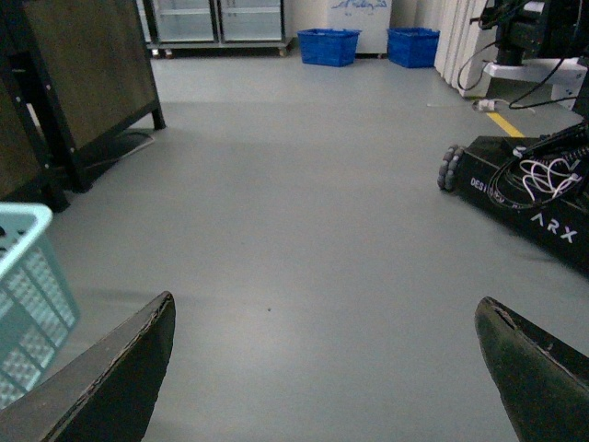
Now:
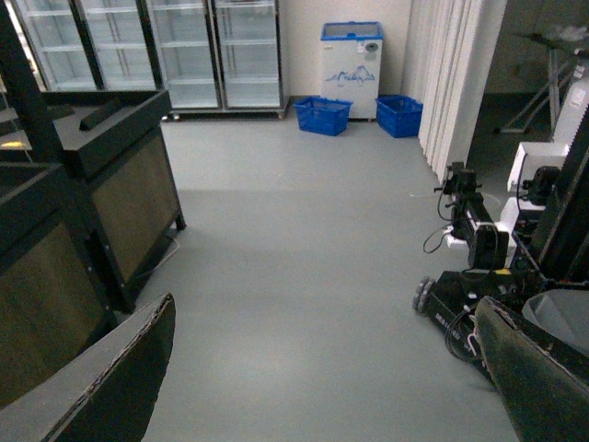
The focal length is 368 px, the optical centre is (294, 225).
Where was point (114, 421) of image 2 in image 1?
on the gripper
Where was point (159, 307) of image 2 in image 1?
on the gripper
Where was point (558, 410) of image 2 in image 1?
on the gripper
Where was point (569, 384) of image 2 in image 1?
on the gripper
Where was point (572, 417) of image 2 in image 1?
on the gripper
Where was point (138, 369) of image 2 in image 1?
on the gripper
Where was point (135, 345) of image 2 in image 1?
on the gripper
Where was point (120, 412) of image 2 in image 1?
on the gripper
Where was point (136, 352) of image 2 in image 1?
on the gripper
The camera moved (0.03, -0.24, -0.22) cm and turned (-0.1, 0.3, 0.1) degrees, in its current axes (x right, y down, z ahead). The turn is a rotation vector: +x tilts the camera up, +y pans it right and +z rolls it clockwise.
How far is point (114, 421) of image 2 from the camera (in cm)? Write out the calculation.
Match in image 1: it moves with the camera, so can't triangulate
Estimated depth ≈ 7.3 cm
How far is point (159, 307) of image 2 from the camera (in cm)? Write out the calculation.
Match in image 1: it moves with the camera, so can't triangulate
Estimated depth ≈ 9.0 cm
